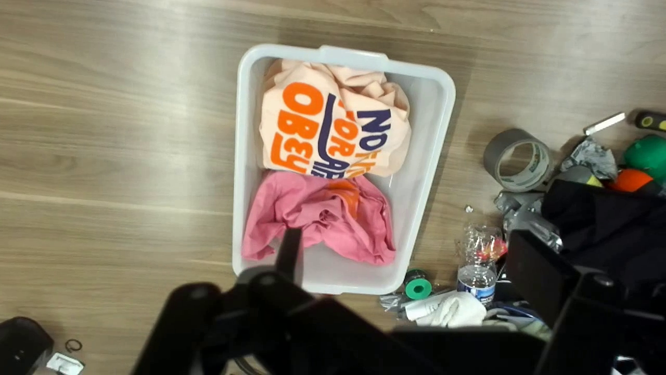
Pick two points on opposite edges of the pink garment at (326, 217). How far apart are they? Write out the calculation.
Real span ≈ 23.3 cm
Opposite edges: (248, 214), (390, 220)
Span in the image = sqrt((390 - 248)^2 + (220 - 214)^2) = 142 px
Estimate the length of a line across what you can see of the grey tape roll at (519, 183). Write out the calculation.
Real span ≈ 10.0 cm
Opposite edges: (495, 136), (541, 183)
Span in the image = sqrt((541 - 495)^2 + (183 - 136)^2) = 66 px
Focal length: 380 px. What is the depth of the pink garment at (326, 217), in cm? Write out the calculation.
Distance from the camera = focal length * real span / span in the image = 380 * 23.3 / 142 = 62.4 cm
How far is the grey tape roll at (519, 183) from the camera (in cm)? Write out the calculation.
Distance from the camera = focal length * real span / span in the image = 380 * 10.0 / 66 = 57.6 cm
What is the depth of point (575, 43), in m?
0.536
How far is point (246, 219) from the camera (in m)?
0.572
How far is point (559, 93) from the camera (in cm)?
56.8
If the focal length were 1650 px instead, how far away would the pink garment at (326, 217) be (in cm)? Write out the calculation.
Distance from the camera = focal length * real span / span in the image = 1650 * 23.3 / 142 = 270.7 cm
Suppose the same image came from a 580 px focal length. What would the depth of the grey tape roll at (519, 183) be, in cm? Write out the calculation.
Distance from the camera = focal length * real span / span in the image = 580 * 10.0 / 66 = 87.9 cm
